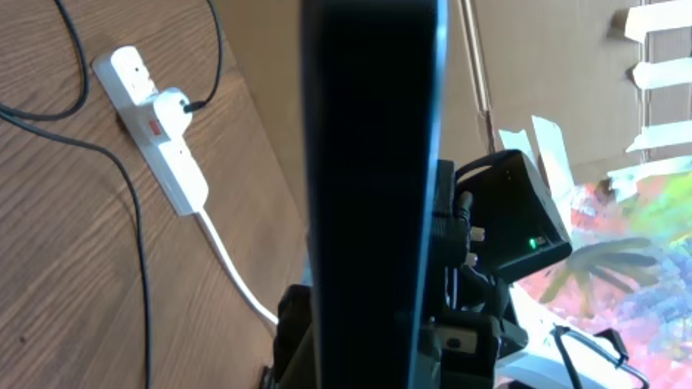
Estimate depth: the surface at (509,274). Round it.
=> It's roughly 28 cm from the lens.
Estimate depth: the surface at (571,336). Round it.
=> It's roughly 39 cm from the lens.
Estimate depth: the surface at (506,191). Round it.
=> It's roughly 26 cm from the lens.
